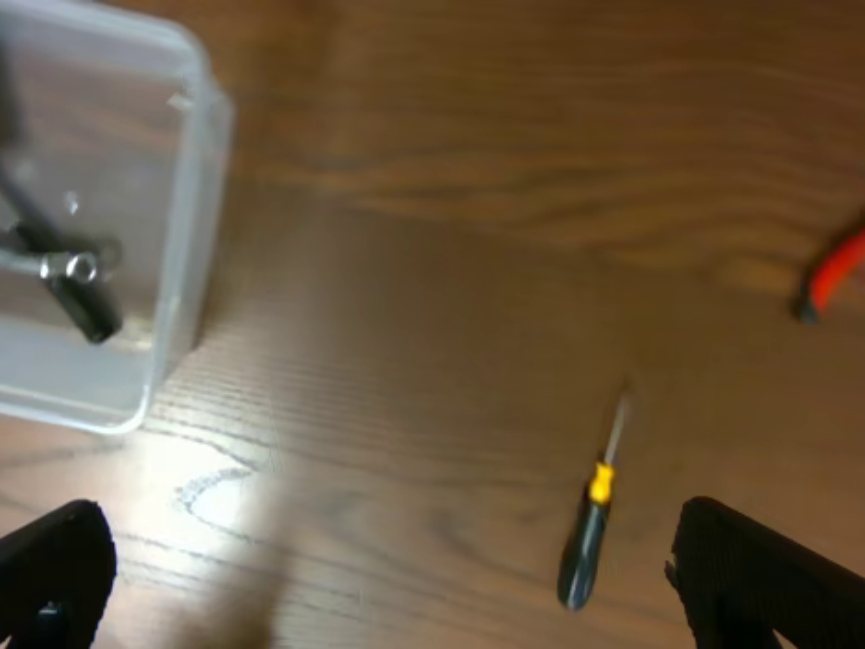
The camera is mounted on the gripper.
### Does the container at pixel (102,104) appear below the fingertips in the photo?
No.

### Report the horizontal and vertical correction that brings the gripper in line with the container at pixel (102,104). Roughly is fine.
Shift it 16 centimeters to the left and 5 centimeters up.

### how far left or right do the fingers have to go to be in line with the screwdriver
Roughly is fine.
Maybe 13 centimeters to the right.

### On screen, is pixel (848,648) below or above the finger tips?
In the picture, pixel (848,648) is below the finger tips.

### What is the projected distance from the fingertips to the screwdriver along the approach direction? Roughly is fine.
22 centimeters ahead.

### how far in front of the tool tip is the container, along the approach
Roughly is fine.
Roughly 30 centimeters ahead of the tips.

